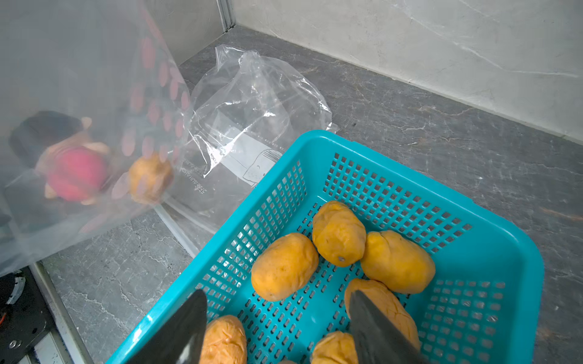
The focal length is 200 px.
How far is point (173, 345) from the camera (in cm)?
6.6
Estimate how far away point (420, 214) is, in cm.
24.6
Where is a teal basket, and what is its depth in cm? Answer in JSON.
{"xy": [474, 312], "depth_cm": 19.8}
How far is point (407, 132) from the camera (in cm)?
39.5
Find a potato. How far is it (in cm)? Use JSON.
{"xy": [282, 271], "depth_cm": 23.9}
